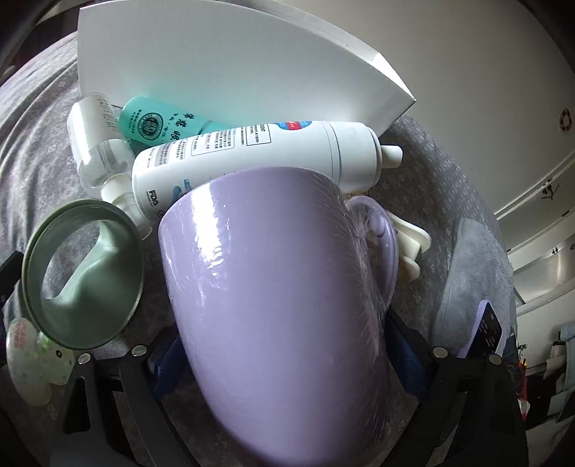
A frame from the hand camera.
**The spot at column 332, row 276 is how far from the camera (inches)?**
2.4in

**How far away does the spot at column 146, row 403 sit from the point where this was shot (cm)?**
4.4cm

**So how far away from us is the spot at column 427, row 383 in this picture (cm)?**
5.5cm

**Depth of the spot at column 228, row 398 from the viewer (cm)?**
5.5cm

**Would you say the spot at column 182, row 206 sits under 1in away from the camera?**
no

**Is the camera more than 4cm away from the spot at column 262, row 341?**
yes

